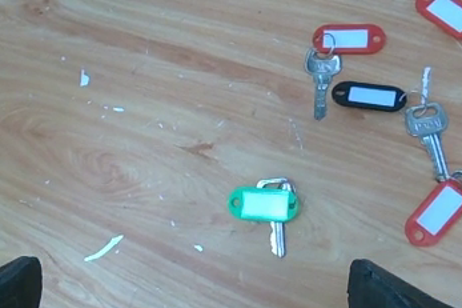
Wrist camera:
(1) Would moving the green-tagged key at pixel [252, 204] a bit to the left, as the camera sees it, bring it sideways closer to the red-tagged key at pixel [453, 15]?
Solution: No.
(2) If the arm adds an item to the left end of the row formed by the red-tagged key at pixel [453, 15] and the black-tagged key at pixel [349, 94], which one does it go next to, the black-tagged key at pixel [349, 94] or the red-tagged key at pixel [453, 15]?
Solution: The black-tagged key.
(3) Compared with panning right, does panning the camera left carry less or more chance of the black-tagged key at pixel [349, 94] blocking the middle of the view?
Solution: Less.
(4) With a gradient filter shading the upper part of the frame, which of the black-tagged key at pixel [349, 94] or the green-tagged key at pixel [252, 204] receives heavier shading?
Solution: The black-tagged key.
